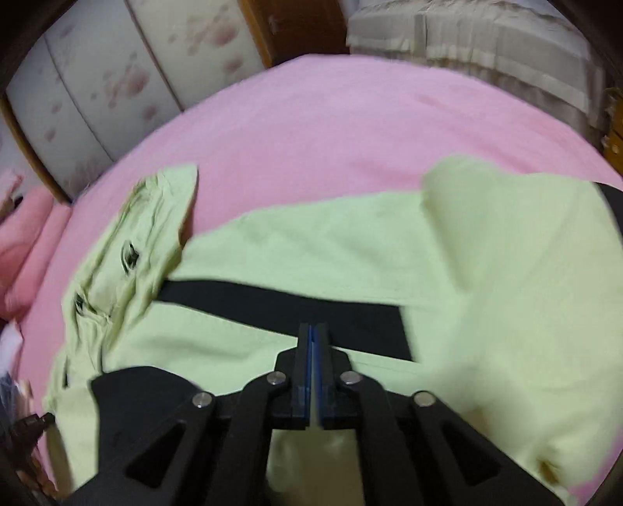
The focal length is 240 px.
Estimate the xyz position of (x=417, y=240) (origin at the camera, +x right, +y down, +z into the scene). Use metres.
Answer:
(0.069, -0.015, 0.135)

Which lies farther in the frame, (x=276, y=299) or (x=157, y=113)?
(x=157, y=113)

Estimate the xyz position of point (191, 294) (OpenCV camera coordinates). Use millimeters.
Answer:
(-85, 22, 161)

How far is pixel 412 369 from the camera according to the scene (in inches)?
3.80

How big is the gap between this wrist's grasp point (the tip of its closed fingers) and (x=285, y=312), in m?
0.02

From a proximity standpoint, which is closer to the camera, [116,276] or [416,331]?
[416,331]

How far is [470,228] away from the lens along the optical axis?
0.385 ft

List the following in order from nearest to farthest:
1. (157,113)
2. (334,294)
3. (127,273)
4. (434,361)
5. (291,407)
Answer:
(291,407)
(434,361)
(334,294)
(127,273)
(157,113)

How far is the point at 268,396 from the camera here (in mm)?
66

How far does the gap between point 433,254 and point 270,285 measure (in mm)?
102

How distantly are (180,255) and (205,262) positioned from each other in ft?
0.12

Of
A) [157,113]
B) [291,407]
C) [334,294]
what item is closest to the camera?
[291,407]

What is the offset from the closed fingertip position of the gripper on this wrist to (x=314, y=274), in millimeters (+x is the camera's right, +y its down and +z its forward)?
(4, -31, 14)

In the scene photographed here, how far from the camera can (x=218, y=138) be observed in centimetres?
40.9

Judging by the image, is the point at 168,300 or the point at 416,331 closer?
the point at 416,331

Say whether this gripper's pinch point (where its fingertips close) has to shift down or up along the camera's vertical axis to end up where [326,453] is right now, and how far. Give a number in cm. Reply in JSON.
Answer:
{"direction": "down", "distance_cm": 5.0}

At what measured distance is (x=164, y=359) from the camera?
5.27 inches

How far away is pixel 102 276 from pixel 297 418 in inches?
11.95

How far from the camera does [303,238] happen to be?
161 millimetres

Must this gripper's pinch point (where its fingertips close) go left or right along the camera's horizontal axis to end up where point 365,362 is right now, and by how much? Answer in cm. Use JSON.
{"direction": "right", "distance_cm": 2.7}

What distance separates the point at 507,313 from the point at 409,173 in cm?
16.3

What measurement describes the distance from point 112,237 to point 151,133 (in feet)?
5.61

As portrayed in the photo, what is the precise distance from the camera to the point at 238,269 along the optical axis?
0.535 feet

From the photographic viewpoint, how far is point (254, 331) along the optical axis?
130mm

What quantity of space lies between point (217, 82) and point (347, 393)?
6.368ft

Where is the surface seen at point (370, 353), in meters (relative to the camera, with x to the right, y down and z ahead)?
(0.031, 0.042, 0.106)

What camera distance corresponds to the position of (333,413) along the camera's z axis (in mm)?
62
